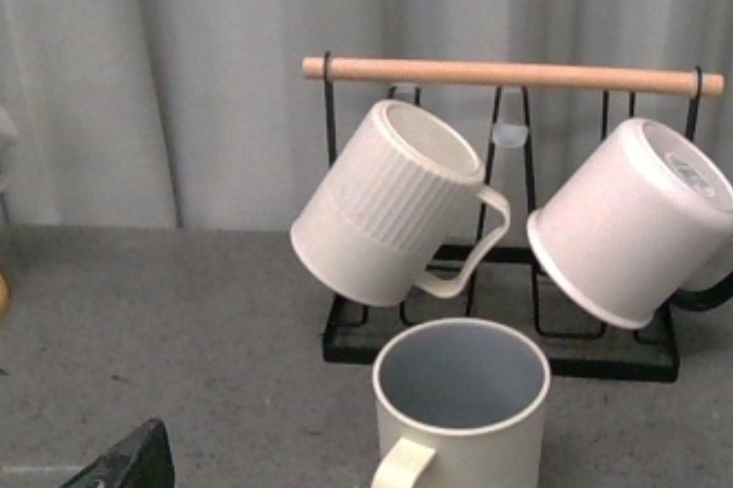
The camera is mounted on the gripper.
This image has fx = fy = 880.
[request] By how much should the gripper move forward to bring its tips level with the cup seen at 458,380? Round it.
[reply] 29 cm.
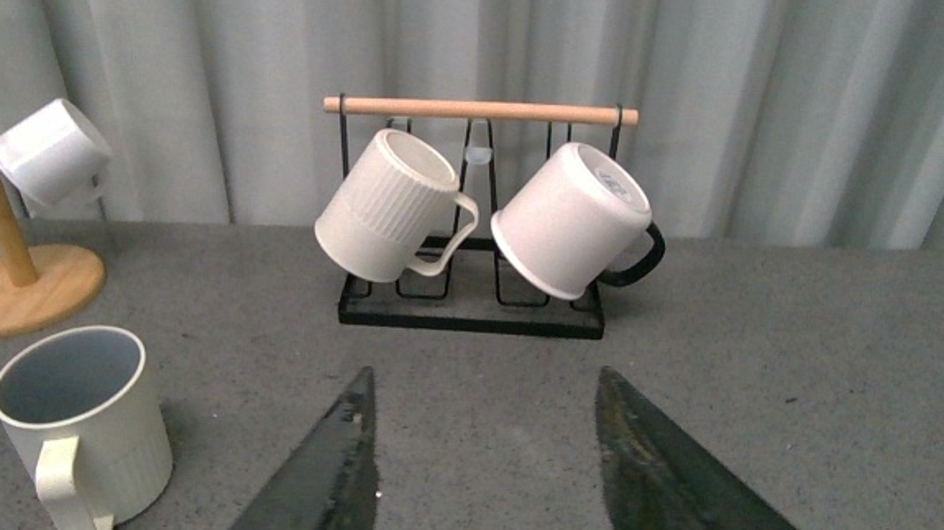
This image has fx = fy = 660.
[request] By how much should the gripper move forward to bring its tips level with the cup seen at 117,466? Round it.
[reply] 18 cm.
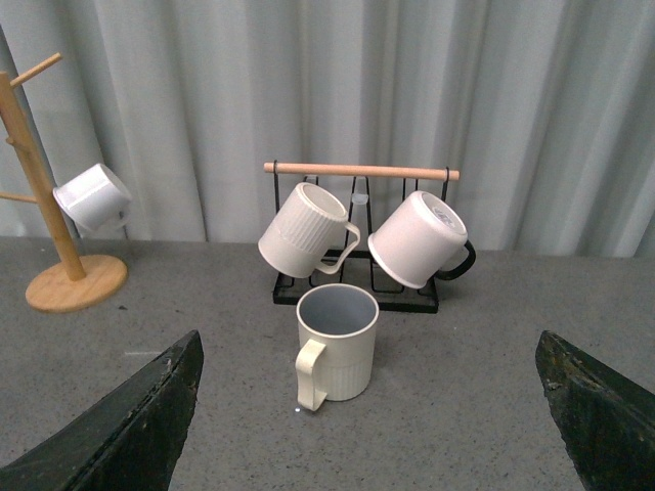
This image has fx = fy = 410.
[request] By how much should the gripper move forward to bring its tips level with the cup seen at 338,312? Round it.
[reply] 29 cm.
